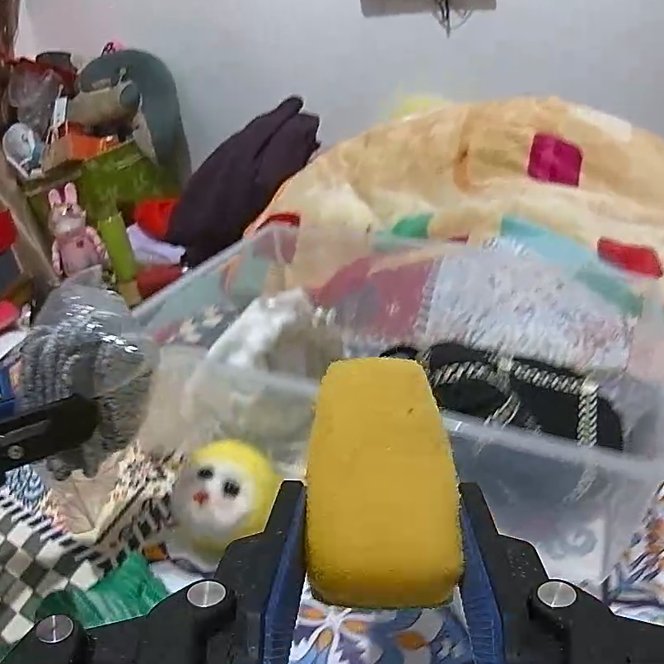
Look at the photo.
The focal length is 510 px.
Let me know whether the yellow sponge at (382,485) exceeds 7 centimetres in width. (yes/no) no
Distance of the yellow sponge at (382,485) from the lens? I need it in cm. 11.0 centimetres
